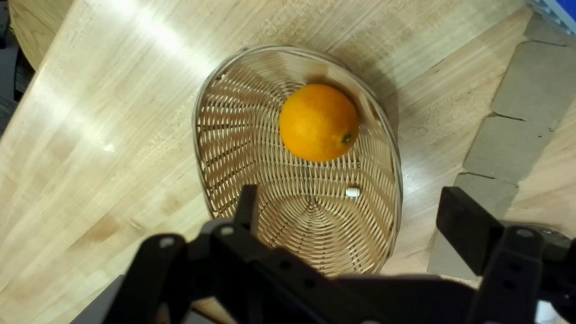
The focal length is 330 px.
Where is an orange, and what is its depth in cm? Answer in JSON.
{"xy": [319, 122], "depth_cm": 21.6}
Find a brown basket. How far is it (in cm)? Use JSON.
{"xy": [310, 239], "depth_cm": 32.0}
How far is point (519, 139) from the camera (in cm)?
24.1
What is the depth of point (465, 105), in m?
0.24
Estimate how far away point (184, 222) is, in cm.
39.4
